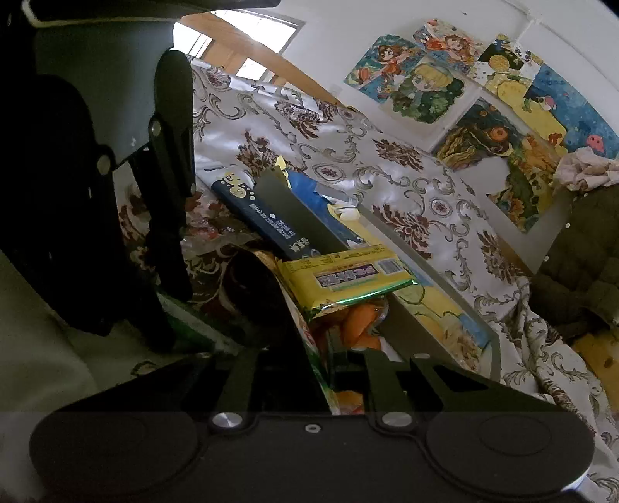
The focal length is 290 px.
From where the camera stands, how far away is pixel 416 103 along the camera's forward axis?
1.061 metres

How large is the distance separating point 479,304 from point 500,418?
57.7cm

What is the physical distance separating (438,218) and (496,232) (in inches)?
22.34

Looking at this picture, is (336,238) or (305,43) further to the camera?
(305,43)

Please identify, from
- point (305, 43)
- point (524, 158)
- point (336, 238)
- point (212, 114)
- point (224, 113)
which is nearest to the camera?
point (336, 238)

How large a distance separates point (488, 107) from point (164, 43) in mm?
1287

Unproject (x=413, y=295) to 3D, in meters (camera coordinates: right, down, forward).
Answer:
(0.142, 0.041, 0.392)

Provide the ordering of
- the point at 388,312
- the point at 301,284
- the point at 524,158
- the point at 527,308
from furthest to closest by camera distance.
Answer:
the point at 524,158 → the point at 527,308 → the point at 388,312 → the point at 301,284

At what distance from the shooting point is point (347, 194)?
57.5 centimetres

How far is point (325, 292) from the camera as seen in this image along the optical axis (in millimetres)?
195

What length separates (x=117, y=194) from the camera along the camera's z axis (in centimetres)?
16.6

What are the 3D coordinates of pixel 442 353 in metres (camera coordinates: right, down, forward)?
(0.106, 0.071, 0.215)

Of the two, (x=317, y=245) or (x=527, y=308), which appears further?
(x=527, y=308)

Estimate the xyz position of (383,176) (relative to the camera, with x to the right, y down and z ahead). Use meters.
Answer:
(0.167, -0.214, 0.649)

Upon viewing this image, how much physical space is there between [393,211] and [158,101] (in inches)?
22.28

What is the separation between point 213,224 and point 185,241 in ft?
0.126

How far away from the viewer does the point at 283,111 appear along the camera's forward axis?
1.911 ft

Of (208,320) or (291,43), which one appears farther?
(291,43)

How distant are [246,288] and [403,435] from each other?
0.165 metres

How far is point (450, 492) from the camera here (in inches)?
1.29

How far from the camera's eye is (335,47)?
117.8 centimetres

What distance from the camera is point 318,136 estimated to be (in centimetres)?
65.7

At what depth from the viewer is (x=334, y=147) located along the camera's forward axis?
0.651 metres
